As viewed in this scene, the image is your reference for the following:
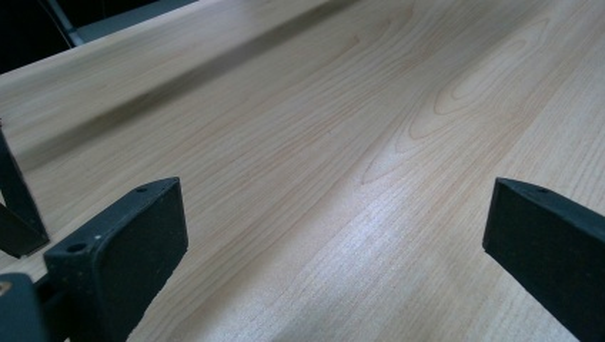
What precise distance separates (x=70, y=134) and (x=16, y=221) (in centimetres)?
12.0

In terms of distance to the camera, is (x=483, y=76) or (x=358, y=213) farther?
(x=483, y=76)

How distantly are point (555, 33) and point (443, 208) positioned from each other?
218 mm

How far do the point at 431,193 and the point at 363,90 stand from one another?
0.345 feet

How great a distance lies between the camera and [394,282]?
0.123 metres

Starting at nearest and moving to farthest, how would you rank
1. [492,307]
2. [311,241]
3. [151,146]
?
[492,307] < [311,241] < [151,146]

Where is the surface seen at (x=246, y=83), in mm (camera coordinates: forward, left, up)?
(263, 47, 75)

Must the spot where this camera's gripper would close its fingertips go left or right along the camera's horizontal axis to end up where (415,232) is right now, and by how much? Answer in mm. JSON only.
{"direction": "right", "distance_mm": 40}

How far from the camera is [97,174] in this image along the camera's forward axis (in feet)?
0.664

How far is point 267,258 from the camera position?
0.138 metres

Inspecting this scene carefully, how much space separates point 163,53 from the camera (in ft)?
1.136

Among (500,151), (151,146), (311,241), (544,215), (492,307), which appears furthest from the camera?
(151,146)

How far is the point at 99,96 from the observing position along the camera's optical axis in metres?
0.291

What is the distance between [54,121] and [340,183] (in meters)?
0.261

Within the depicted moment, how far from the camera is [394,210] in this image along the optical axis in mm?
148

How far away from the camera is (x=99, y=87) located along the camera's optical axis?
1.003ft

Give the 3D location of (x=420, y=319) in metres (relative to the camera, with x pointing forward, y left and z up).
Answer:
(0.112, -0.043, -0.054)

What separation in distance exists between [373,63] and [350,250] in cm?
17.7

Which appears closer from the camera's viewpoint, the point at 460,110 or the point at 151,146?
the point at 460,110

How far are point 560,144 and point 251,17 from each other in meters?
0.352

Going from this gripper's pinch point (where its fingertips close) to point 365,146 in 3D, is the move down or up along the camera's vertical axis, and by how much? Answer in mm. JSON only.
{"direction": "up", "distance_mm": 21}

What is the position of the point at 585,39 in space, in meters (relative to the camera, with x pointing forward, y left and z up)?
(0.236, -0.218, 0.102)

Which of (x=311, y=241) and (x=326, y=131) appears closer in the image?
(x=311, y=241)

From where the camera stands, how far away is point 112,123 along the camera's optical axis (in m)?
0.250

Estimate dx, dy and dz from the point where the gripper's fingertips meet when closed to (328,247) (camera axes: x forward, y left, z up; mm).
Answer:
(26, -1, -27)

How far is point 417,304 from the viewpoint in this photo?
11.6cm

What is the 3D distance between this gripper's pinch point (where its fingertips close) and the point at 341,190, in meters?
0.050
